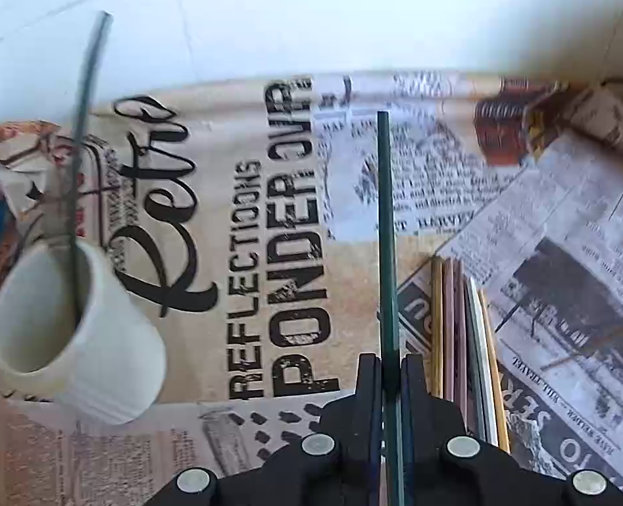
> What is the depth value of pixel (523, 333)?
24.2cm
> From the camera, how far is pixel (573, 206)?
30.5cm
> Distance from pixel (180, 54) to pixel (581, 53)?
41.1cm
